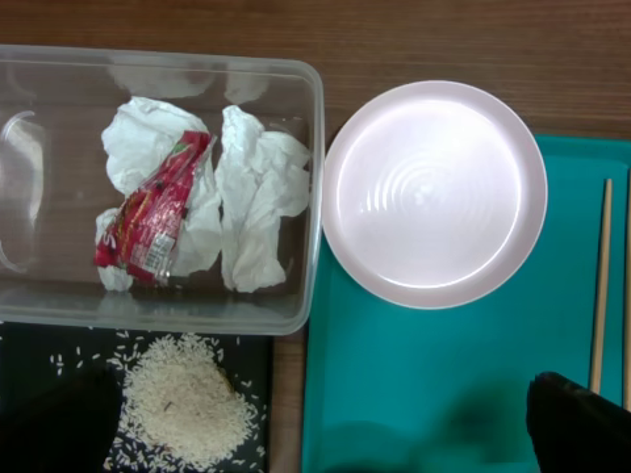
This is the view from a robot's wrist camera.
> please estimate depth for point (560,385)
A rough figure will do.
Around 8cm.
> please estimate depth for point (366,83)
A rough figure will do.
Around 38cm.
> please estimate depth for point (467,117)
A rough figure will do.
Around 36cm.
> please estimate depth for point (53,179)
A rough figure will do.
Around 39cm.
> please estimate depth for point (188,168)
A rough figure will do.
Around 35cm.
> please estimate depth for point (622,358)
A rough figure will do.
Around 37cm.
